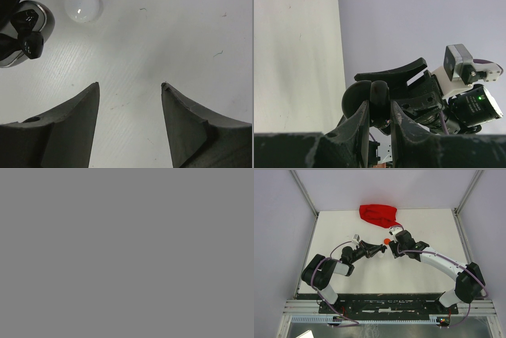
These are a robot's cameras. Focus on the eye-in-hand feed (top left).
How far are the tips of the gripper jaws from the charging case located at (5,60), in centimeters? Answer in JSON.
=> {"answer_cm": 8.9}
